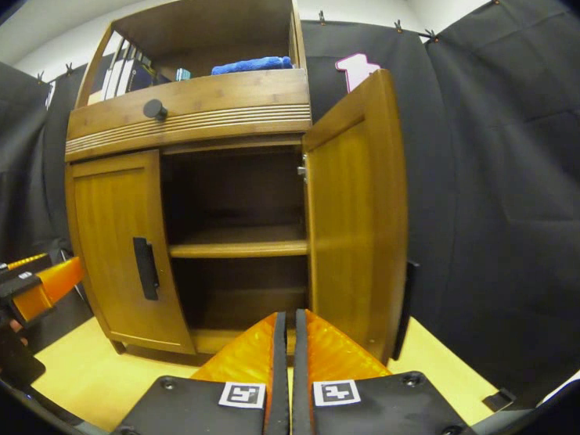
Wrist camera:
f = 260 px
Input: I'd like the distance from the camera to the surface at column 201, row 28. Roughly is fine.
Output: Approximately 0.59 meters
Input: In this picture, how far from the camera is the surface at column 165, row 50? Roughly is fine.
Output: Approximately 0.68 meters
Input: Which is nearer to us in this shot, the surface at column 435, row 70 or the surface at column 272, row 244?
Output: The surface at column 272, row 244
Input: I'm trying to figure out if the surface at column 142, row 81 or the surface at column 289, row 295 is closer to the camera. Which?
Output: The surface at column 142, row 81
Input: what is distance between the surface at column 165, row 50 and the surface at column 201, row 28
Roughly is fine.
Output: Approximately 0.20 meters
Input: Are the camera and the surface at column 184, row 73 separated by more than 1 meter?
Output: Nope
